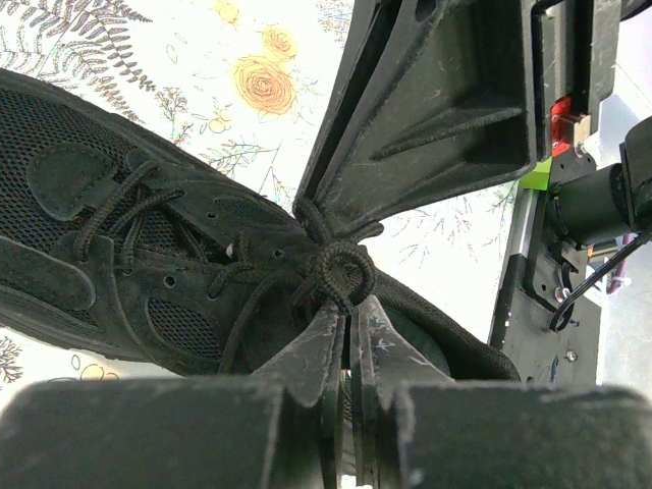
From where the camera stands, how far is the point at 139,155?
17.4cm

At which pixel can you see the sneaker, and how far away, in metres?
(18, 182), 0.152 metres

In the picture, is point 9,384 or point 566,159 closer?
point 9,384

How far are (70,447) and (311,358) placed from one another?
5.8 centimetres

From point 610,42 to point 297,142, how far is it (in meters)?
0.201

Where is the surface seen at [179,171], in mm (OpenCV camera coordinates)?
(-57, -29, 179)

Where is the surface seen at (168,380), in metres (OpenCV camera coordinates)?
(-0.012, 0.010, 0.035)

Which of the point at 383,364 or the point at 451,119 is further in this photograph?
the point at 451,119

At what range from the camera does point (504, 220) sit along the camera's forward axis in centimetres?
37.6

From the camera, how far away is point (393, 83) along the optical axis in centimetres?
12.0

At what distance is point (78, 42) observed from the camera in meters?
0.245

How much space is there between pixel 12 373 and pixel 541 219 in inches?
15.21

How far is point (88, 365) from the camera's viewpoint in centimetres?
20.9

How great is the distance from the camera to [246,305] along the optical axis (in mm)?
151

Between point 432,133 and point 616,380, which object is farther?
point 616,380

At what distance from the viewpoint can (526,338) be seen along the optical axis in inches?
13.59

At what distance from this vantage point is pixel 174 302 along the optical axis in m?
0.154

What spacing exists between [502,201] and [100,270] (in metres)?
0.329
